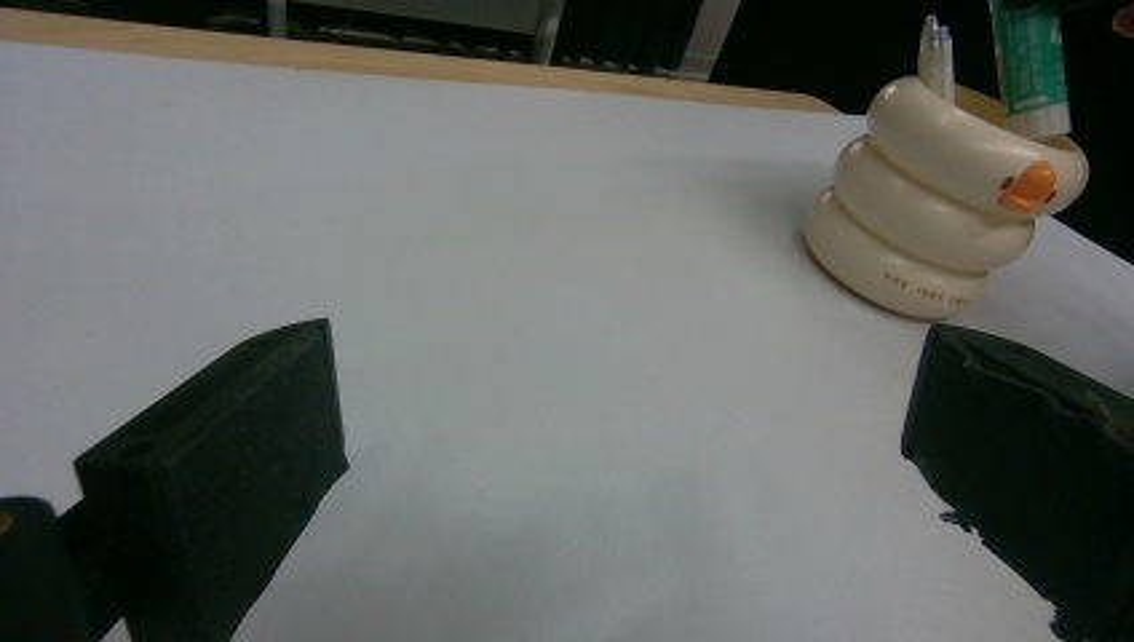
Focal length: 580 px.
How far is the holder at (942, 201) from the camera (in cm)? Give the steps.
True size: about 9.2 cm
Opposite edges: (867, 133), (1007, 261)
Apparent size = sqrt((1007 - 867)^2 + (261 - 133)^2) = 190 px
Distance from the camera = focal length * true size / apparent size = 580 * 9.2 / 190 = 28.1 cm
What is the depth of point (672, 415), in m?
0.21
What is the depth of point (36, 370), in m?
0.15
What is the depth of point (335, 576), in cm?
13.7
